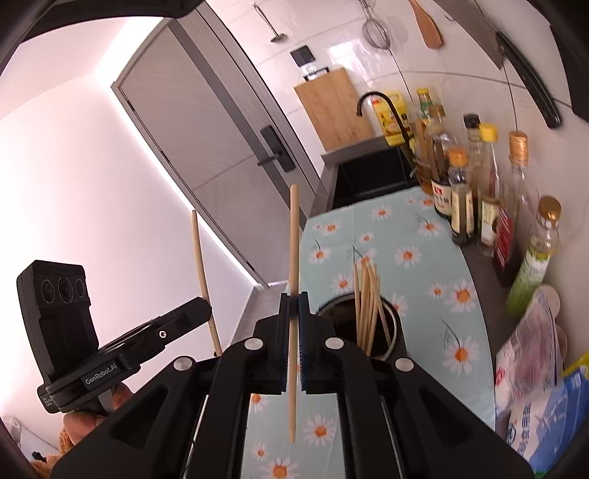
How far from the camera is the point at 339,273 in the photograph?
504mm

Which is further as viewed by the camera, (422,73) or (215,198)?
(215,198)

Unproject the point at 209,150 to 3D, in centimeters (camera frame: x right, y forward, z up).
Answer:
(-50.0, 121.6, 56.7)

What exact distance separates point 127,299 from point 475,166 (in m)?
1.539

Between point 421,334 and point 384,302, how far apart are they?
166 millimetres

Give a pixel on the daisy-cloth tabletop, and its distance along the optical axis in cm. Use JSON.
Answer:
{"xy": [412, 258], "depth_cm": 42.4}

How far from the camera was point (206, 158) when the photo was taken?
126.1 cm

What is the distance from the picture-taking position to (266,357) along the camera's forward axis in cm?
7.5

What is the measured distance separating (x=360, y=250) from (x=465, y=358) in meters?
0.345

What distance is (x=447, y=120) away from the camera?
31.8 centimetres

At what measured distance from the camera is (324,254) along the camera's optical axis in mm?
580

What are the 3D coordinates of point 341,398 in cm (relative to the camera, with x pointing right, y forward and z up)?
(1.6, 5.9, -4.9)

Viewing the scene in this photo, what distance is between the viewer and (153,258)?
123.5cm

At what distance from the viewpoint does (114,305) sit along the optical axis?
37.24 inches

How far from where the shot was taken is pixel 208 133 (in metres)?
1.135

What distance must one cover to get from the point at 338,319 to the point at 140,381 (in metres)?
1.364

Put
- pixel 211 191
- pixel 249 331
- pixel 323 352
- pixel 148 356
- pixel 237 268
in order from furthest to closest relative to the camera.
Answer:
pixel 237 268
pixel 249 331
pixel 211 191
pixel 148 356
pixel 323 352

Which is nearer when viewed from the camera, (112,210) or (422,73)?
(422,73)
